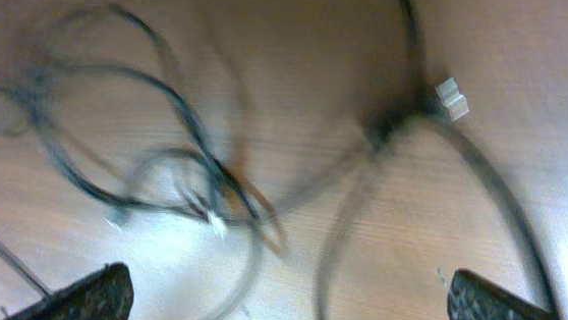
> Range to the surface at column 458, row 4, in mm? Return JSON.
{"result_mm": 118}
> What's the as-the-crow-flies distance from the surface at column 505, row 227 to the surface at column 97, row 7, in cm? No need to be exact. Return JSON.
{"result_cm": 25}
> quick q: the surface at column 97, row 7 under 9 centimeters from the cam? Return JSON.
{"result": false}
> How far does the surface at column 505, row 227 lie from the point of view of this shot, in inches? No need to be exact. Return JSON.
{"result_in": 5}
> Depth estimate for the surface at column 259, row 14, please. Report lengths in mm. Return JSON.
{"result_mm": 157}
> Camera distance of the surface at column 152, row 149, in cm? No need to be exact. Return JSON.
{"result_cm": 23}
